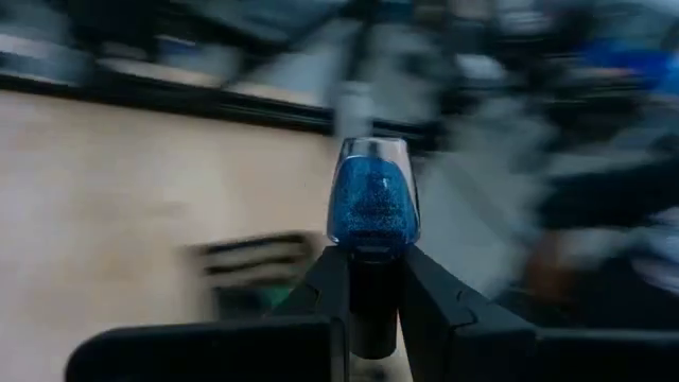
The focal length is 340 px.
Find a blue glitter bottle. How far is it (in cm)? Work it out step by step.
Position in the image: (373, 213)
Edges: (372, 138), (372, 252)
Apparent size = 252 − 138 = 114 px
Actual size ≈ 3.2 cm
Depth = focal length × actual size ÷ apparent size = 340 × 3.2 ÷ 114 = 9.5 cm
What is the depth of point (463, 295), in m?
0.071
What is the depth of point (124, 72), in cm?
50.3
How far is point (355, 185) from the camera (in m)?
0.090
